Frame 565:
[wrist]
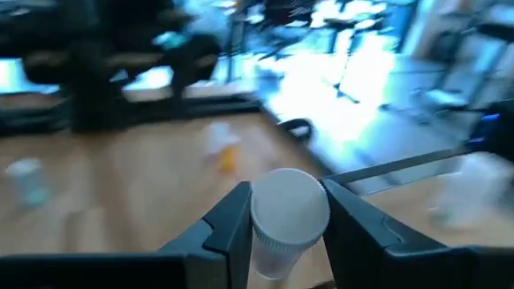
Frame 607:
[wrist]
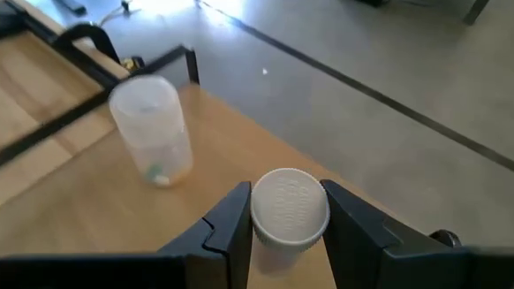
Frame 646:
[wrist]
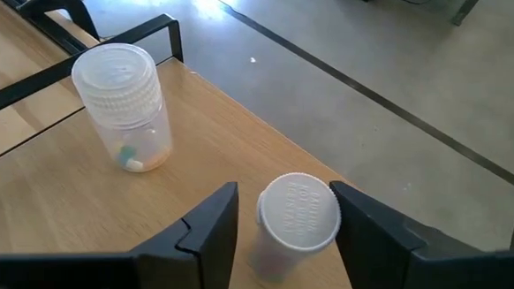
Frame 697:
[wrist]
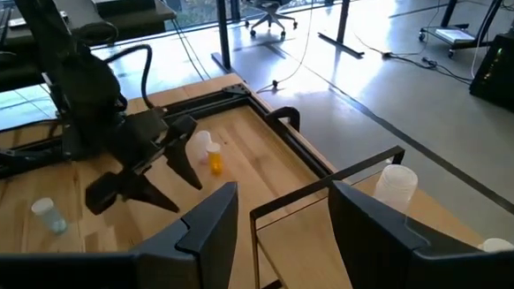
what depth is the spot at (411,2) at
Somewhere near 14.2 feet.
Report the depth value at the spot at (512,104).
Close to 7.1 feet.
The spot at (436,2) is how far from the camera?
About 14.0 feet.
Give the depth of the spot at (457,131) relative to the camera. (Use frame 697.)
6.6 feet, roughly.
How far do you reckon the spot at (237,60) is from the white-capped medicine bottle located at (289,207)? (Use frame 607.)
Around 6.0 feet, point to point.
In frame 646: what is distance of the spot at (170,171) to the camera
Depth: 0.5 feet.
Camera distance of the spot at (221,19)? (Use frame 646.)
Estimated at 6.3 feet.
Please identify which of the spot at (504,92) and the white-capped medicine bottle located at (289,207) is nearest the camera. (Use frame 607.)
It looks like the white-capped medicine bottle located at (289,207) is nearer.
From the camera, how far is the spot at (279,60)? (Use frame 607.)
About 6.0 feet from the camera.
